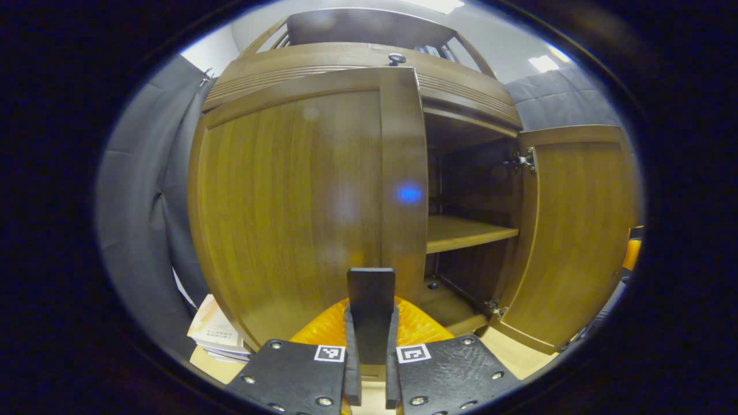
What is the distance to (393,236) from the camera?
14.7cm

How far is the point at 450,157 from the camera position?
59.3 cm

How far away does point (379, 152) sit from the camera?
14.2 cm

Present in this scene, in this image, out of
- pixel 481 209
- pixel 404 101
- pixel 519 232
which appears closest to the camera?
pixel 404 101

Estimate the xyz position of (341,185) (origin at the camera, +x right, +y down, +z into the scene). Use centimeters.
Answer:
(-2.3, -2.2, 14.8)

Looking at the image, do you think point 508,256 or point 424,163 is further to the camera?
point 508,256

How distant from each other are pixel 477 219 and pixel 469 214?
46mm

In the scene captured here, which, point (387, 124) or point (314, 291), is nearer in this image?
point (387, 124)

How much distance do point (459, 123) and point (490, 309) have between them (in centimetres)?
54.8

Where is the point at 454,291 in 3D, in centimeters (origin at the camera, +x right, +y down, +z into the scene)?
(31.7, 34.9, 55.9)

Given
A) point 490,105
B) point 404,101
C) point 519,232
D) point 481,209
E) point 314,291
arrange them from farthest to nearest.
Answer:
point 481,209 → point 519,232 → point 490,105 → point 314,291 → point 404,101

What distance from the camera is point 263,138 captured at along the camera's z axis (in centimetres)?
14.8

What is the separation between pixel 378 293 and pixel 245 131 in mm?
216

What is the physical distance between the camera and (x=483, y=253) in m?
0.440

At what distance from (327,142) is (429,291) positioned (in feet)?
2.222

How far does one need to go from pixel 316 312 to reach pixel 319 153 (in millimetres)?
187

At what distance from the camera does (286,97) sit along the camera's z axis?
0.141 m

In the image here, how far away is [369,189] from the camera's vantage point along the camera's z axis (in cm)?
14.7

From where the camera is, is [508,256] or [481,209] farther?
[481,209]

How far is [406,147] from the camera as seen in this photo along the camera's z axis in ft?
0.451

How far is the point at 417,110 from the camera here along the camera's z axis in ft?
0.437

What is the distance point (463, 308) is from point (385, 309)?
1.726 feet

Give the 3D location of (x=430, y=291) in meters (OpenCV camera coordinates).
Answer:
(0.237, 0.357, 0.604)
